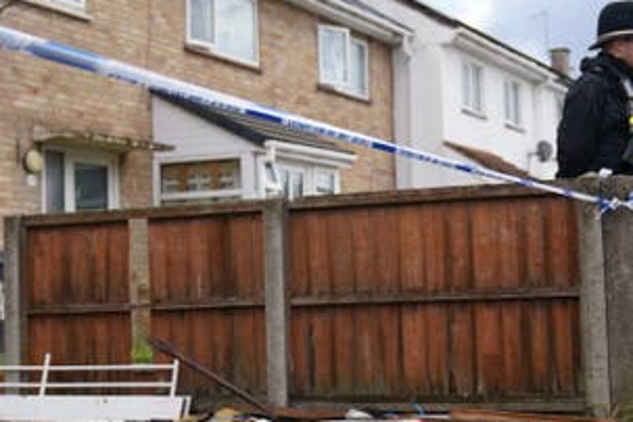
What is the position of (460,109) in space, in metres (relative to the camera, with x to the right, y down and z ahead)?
(3.06, -2.15, 25.11)

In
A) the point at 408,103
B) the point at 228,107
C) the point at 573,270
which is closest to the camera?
the point at 228,107

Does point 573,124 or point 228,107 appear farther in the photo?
point 573,124

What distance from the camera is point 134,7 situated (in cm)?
1600

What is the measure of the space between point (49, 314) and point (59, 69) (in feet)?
22.4

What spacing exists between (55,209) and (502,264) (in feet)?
29.3

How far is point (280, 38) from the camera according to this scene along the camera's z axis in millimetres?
19559

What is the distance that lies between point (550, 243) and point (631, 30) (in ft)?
4.22

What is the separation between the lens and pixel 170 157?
16.4 m

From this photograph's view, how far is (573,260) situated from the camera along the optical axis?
6.74 metres

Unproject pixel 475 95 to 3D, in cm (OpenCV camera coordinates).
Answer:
(358, -261, 2670)

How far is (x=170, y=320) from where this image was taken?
7947 mm

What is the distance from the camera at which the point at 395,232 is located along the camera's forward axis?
723 centimetres

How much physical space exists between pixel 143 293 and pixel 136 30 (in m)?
8.58

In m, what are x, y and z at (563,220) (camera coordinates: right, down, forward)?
(1.42, 0.05, 6.77)

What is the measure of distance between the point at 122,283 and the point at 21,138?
619cm

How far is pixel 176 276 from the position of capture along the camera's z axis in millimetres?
7951

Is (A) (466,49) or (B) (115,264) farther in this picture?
(A) (466,49)

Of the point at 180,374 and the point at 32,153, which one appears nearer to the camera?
the point at 180,374

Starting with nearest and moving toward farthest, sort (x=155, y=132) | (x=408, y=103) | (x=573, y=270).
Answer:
(x=573, y=270) < (x=155, y=132) < (x=408, y=103)

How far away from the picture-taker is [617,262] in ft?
21.7

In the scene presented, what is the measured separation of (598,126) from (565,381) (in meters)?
1.47

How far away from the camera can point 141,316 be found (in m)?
8.04
